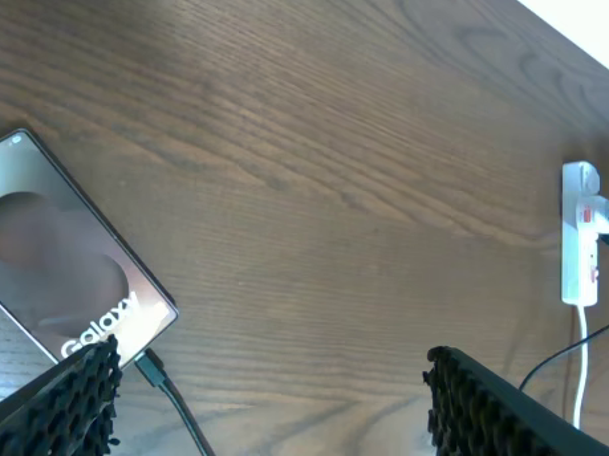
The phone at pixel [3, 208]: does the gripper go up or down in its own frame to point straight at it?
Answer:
down
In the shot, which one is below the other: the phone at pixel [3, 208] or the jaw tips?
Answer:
the jaw tips
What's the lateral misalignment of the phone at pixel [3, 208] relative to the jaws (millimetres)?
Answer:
172 mm left
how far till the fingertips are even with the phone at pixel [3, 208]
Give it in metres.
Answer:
0.167 m
